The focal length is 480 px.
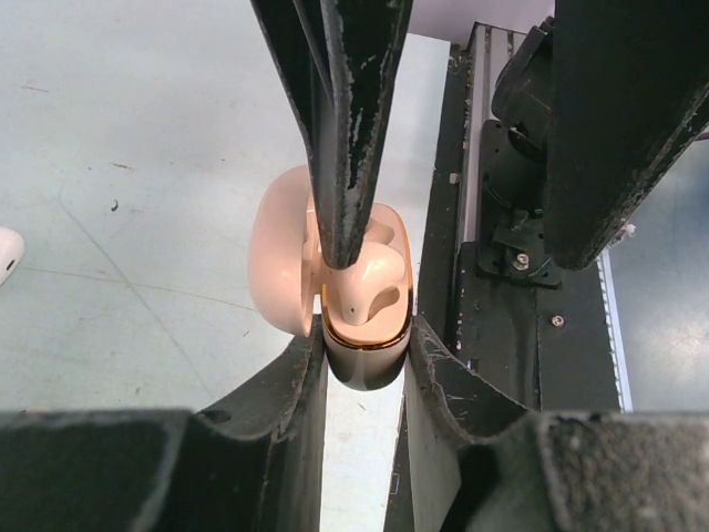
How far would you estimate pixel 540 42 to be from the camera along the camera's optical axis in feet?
1.007

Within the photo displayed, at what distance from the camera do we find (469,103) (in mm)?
533

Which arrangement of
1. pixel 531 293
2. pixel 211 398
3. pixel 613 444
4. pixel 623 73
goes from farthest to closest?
1. pixel 531 293
2. pixel 211 398
3. pixel 623 73
4. pixel 613 444

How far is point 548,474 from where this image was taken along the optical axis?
0.036 metres

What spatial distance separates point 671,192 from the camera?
0.463 meters

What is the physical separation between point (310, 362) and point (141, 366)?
9.96 inches

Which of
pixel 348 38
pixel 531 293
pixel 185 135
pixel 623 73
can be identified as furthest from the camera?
pixel 185 135

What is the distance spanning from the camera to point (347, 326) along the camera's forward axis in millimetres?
111

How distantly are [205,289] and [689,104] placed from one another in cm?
32.4

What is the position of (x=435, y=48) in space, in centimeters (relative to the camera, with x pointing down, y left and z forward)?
(-27.0, -10.1, 58.4)

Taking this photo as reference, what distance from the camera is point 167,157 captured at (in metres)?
0.429

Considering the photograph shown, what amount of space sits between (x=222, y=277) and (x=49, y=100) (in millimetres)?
268

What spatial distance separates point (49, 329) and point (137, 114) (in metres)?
0.229

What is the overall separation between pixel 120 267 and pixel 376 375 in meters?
0.301

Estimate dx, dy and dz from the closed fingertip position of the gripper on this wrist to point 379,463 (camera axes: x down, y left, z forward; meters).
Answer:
(0.105, -0.010, 0.145)

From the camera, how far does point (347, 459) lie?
0.963 feet

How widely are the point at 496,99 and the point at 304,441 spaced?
320 mm

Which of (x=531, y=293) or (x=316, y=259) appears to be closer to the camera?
(x=316, y=259)

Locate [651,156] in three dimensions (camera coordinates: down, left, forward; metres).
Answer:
(-0.022, -0.059, 0.090)

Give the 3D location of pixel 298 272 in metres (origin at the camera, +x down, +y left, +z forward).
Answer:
(0.001, 0.012, 0.103)

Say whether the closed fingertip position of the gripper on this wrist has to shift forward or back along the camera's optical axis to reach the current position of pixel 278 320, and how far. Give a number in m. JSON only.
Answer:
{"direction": "back", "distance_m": 0.045}

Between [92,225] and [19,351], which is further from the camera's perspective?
[92,225]

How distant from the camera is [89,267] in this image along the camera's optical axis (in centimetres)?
35.6

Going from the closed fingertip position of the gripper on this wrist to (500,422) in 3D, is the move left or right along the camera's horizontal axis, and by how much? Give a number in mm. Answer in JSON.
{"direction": "right", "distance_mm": 17}

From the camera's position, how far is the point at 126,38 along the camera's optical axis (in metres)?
0.529

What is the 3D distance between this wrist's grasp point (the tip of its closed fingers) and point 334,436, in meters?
0.177

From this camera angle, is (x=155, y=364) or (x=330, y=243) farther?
(x=155, y=364)
